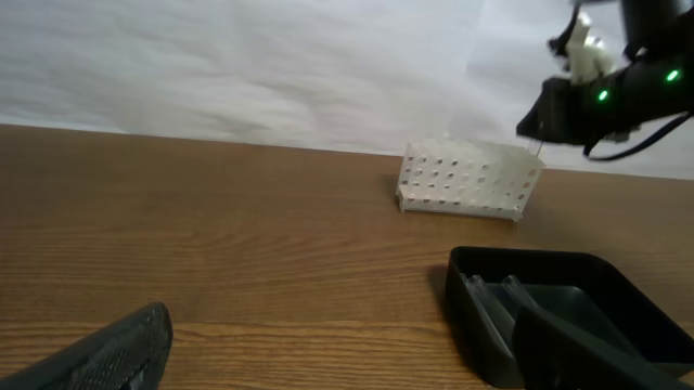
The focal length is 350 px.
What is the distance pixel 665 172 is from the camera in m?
0.744

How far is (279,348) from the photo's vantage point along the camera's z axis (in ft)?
0.924

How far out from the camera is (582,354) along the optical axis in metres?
0.071

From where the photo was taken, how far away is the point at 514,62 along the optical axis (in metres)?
0.589

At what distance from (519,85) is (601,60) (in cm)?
24.8

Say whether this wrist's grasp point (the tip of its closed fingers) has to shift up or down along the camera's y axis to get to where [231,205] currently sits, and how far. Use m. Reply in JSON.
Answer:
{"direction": "up", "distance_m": 0.024}

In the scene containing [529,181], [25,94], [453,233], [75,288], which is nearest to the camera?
[75,288]

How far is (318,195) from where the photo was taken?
0.496 metres

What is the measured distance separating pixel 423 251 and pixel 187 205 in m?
0.294

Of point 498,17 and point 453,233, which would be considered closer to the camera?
point 453,233

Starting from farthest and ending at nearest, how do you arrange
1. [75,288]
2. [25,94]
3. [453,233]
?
[25,94]
[453,233]
[75,288]

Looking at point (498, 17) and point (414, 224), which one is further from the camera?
point (498, 17)

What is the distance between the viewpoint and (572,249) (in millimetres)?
466

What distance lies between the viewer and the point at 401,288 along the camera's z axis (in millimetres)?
358

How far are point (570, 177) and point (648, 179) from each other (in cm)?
20.2

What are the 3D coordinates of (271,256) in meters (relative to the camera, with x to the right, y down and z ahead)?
(-0.074, 0.064, 0.374)

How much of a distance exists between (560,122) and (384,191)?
0.798 ft

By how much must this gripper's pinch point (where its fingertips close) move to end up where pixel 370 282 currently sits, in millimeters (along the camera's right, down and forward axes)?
(30, 53, 265)

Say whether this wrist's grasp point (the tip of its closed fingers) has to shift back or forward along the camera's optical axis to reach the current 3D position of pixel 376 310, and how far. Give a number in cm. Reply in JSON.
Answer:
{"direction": "forward", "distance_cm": 23.2}

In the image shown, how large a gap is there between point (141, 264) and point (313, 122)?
1.203ft

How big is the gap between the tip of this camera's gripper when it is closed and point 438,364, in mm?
232

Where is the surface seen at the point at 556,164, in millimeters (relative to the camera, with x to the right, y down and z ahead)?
(438, -65, 707)

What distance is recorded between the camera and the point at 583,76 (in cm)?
37.4

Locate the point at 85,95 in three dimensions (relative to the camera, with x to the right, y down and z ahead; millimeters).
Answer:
(-404, -159, 549)

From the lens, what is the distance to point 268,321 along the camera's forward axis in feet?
0.995

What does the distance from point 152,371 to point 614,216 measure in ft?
2.262

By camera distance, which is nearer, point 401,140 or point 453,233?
point 453,233
